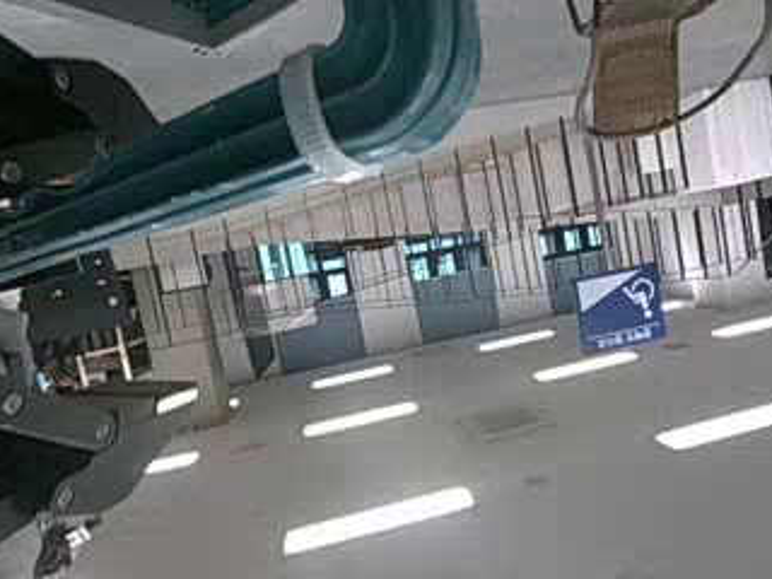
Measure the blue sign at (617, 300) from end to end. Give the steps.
Physical size ≈ 55.8 cm
Opposite edges: (612, 271), (627, 346)
Apparent size = √((627 − 612)² + (346 − 271)²) = 76 px
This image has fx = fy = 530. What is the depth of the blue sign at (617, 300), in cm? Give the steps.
Depth = focal length × physical size ÷ apparent size = 530 × 55.8 ÷ 76 = 389.1 cm
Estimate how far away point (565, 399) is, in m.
4.92
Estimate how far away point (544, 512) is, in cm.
317.6
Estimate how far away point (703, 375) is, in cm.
473.1
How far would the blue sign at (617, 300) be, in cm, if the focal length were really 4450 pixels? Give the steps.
Depth = focal length × physical size ÷ apparent size = 4450 × 55.8 ÷ 76 = 3267.2 cm
